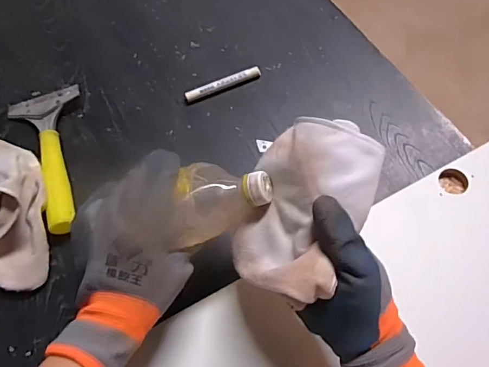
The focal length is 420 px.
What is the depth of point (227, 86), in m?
0.581
